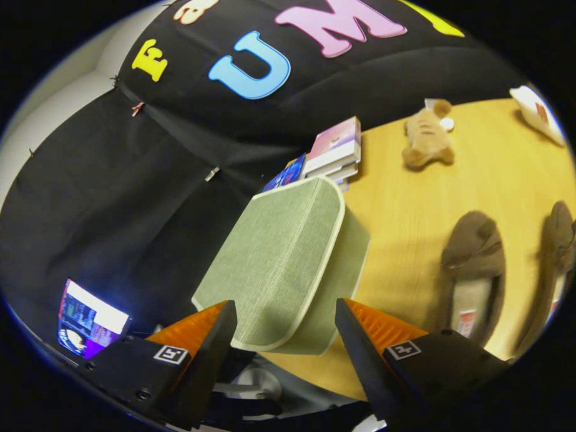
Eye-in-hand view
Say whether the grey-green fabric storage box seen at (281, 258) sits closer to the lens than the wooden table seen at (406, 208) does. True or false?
True

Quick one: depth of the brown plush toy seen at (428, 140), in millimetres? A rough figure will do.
330

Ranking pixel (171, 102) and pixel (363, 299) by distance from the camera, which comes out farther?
pixel (171, 102)

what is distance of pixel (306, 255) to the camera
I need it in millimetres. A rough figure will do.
229

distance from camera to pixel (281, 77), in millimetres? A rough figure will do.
594

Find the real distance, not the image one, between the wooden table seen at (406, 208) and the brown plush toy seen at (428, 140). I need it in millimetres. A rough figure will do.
183

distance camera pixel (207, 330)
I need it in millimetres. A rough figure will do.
91

